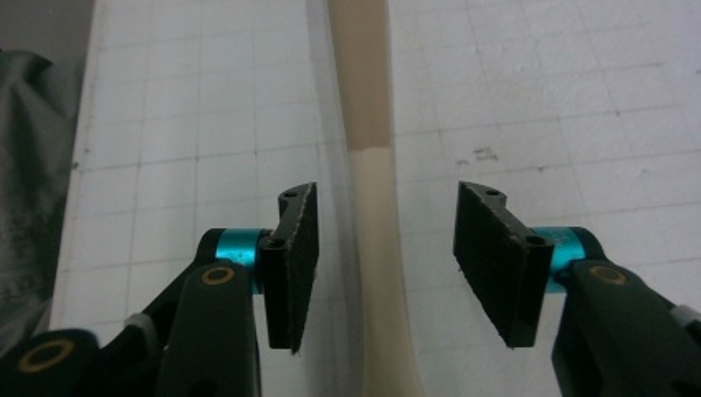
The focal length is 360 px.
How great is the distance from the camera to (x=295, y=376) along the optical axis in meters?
0.116

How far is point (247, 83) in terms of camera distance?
15.0 centimetres

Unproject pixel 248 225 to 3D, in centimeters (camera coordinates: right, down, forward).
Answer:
(-3.7, 1.0, 13.2)

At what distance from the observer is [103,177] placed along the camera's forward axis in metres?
0.140

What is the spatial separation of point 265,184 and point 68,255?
7.7 cm

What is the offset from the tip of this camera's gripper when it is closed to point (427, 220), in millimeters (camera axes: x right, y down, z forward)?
(19, 0, 17)

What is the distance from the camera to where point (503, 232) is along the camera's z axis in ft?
0.238

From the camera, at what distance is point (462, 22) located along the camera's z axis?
15.5 centimetres

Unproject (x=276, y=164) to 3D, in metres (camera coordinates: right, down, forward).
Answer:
(-0.028, -0.013, 0.138)

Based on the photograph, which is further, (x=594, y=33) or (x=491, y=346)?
(x=594, y=33)

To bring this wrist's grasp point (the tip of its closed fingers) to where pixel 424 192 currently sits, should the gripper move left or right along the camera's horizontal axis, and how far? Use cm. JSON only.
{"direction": "right", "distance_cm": 1.9}

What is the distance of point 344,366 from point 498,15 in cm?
15.5

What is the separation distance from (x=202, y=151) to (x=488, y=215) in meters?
0.111

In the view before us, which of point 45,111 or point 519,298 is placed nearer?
point 519,298

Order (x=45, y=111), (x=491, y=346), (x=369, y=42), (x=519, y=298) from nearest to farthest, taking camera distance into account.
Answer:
(x=519, y=298)
(x=491, y=346)
(x=369, y=42)
(x=45, y=111)

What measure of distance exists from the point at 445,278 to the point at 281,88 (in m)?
0.099

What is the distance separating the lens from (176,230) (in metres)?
0.133

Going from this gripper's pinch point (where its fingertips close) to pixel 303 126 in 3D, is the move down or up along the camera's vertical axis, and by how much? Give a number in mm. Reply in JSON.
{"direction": "up", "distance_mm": 37}

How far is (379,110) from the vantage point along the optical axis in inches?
5.24

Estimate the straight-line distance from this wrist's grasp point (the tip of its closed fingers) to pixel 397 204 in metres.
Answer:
0.022

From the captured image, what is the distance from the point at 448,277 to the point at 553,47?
0.107m

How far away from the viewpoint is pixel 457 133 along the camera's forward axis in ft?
0.457

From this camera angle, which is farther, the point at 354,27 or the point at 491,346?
the point at 354,27

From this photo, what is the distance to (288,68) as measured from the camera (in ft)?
0.496

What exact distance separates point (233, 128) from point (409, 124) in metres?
0.070

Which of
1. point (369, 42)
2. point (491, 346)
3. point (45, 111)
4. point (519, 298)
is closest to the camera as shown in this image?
point (519, 298)

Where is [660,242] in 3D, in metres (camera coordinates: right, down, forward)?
(0.108, 0.015, 0.124)
